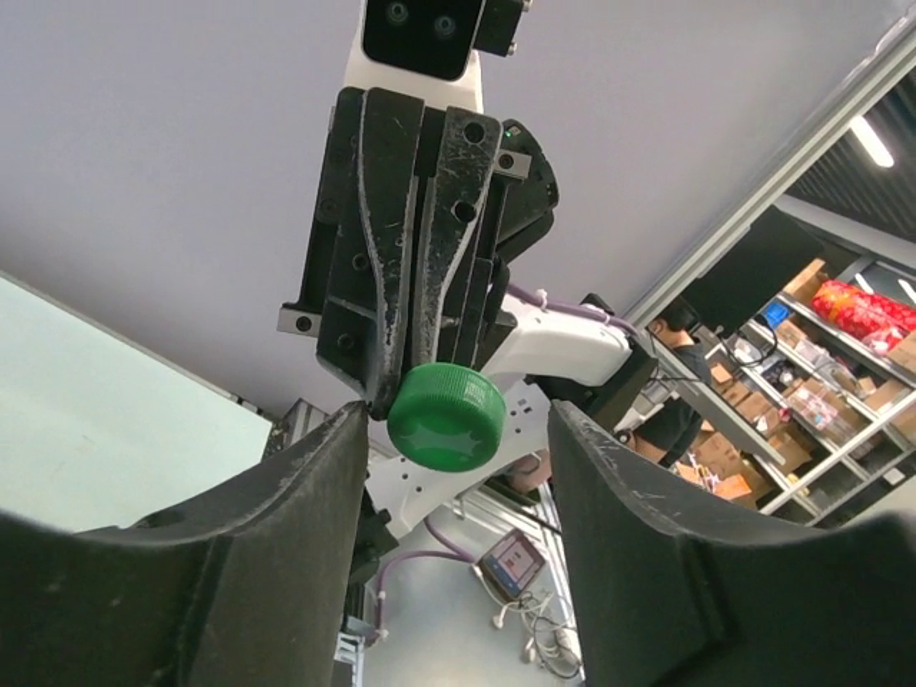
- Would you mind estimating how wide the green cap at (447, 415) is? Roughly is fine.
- Looks like 3 cm.
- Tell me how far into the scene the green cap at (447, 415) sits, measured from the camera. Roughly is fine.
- I'd estimate 14 cm.
